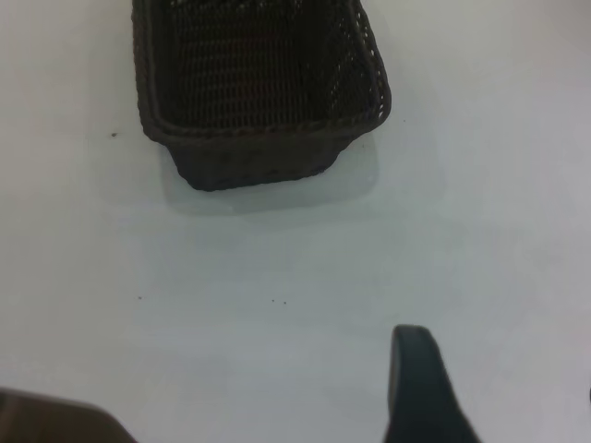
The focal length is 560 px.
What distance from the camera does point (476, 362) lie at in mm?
441

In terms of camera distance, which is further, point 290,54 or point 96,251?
point 290,54

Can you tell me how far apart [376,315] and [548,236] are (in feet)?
0.587

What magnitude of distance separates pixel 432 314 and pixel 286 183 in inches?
6.85

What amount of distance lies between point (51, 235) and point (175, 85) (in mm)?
188

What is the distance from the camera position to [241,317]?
450 mm

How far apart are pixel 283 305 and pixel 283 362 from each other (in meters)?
0.046

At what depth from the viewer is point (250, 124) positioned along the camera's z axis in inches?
21.38

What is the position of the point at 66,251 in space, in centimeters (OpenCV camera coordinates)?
(-18.7, 2.1, 47.1)

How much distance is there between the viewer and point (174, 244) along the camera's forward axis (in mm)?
480

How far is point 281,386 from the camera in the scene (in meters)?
0.423

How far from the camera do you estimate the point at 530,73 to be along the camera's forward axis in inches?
24.04

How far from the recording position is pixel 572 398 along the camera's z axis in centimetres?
43.1

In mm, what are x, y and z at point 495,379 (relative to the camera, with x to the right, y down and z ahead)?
(157, 118, 435)

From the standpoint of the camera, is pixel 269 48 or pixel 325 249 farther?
pixel 269 48

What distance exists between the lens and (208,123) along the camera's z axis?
21.27 inches

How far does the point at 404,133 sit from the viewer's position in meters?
0.558

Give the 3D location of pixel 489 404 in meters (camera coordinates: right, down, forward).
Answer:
(0.149, 0.134, 0.425)

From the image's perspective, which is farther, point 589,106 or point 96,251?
point 589,106

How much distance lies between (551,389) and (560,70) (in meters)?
0.358

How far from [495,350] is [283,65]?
34.4 cm
